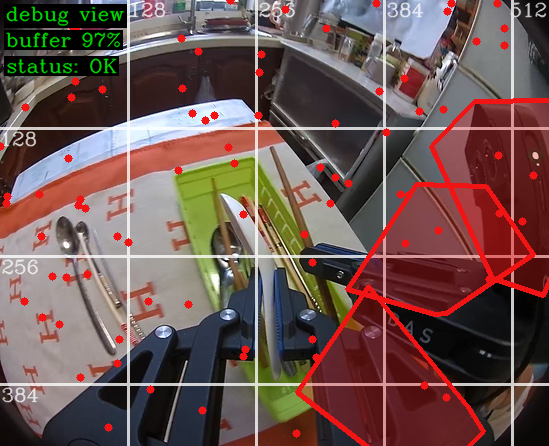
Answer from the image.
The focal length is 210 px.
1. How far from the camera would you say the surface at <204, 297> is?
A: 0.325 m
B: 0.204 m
B
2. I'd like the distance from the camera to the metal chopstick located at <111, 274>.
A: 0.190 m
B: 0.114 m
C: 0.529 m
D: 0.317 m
A
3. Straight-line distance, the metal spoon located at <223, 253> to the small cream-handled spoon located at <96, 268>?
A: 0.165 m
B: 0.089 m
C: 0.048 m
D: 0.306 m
A
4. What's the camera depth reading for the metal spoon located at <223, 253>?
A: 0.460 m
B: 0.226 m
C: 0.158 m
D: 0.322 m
B
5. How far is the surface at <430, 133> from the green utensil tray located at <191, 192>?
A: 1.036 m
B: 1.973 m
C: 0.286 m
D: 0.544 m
D
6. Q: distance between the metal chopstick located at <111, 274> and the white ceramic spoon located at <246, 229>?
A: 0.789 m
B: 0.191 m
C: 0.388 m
B
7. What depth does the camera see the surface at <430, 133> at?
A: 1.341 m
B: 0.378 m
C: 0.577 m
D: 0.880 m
B
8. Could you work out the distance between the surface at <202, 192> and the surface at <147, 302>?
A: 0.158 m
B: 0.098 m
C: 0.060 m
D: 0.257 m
A
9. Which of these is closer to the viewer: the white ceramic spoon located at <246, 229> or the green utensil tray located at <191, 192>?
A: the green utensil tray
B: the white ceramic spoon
B
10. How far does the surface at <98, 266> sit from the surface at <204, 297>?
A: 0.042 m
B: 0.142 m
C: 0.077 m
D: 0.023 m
B
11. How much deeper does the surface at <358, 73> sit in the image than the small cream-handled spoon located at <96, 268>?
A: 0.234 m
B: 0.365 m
B
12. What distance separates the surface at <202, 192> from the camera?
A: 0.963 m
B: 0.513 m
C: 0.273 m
C
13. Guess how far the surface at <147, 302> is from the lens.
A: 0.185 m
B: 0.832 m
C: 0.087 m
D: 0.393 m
A
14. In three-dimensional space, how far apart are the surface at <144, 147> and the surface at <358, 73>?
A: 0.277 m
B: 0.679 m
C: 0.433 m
B
